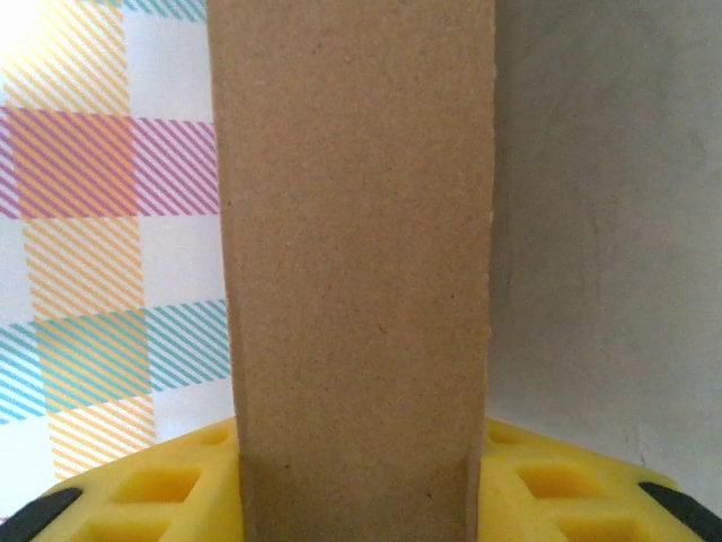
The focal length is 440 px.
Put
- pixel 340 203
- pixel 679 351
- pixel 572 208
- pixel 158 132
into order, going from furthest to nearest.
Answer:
pixel 158 132 > pixel 572 208 > pixel 679 351 > pixel 340 203

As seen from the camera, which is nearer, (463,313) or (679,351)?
(463,313)

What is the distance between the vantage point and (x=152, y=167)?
1.324 ft

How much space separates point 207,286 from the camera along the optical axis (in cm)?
44.7

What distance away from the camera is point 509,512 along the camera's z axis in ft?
0.20

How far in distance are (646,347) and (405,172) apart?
0.10 m

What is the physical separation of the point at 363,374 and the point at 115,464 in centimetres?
4.2

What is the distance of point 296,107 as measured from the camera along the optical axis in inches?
2.51

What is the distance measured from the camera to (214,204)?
0.44 m

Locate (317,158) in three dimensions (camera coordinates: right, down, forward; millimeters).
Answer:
(-5, -17, 65)

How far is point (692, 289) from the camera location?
0.11m

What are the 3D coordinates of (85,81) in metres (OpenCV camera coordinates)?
(-0.225, -0.159, 0.366)

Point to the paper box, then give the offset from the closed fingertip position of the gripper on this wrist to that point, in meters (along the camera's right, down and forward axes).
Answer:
[359,248], offset (0.000, -0.039, -0.025)

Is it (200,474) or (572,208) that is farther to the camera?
(572,208)

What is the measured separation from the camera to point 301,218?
6.6 centimetres

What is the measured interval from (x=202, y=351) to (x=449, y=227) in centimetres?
43.5

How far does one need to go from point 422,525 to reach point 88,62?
0.43 meters

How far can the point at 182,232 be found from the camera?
426 mm
